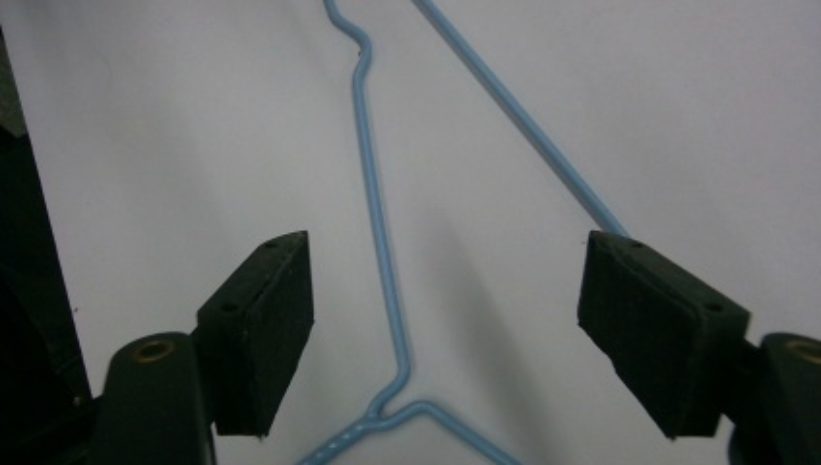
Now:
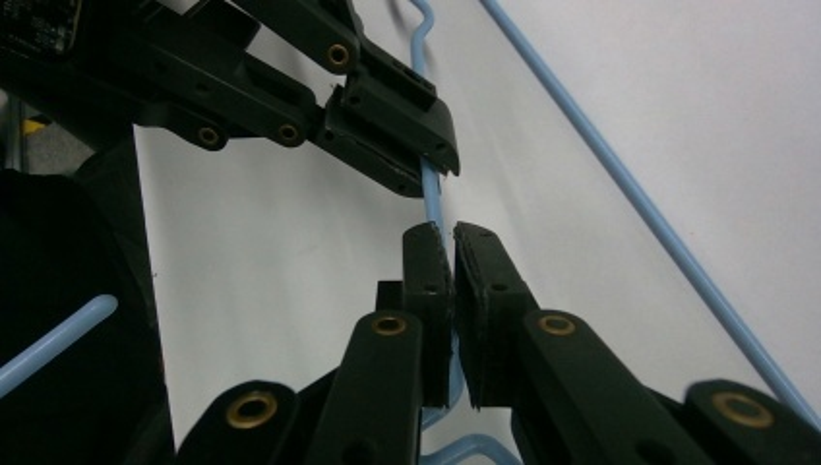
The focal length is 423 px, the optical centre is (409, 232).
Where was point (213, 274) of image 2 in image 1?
[149, 304]
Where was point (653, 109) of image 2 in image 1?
[575, 122]
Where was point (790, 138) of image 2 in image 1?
[681, 146]
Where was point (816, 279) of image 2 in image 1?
[710, 261]
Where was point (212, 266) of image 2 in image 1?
[146, 295]
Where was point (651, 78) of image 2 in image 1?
[571, 95]
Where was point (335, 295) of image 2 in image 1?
hidden
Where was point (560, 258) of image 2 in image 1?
[510, 259]
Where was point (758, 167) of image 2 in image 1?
[660, 171]
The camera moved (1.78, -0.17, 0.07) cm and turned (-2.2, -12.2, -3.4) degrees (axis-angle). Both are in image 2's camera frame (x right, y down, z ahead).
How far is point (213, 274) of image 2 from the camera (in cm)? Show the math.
Same point in image 1: (149, 304)
Lens distortion: small
With the camera's turn undone = (149, 304) rotated by (2.2, 12.2, 3.4) degrees = (258, 270)
Parallax in x = 258 - 213 = 45 px
Pixels from centre = 258 - 409 = -151 px
Depth = (focal length * move right - pixels from centre * move ahead) / parallax = (423 * 1.78 - (-151) * 0.07) / 45 = (752.94 - (-10.57)) / 45 = 763.51 / 45 = 17.0 cm
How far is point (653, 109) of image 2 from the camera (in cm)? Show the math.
Same point in image 1: (575, 122)
Lens distortion: small
With the camera's turn undone = (575, 122) rotated by (2.2, 12.2, 3.4) degrees = (701, 104)
Parallax in x = 701 - 653 = 48 px
Pixels from centre = 701 - 409 = 292 px
Depth = (focal length * move right - pixels from centre * move ahead) / parallax = (423 * 1.78 - 292 * 0.07) / 48 = (752.94 - 20.44) / 48 = 732.5 / 48 = 15.3 cm
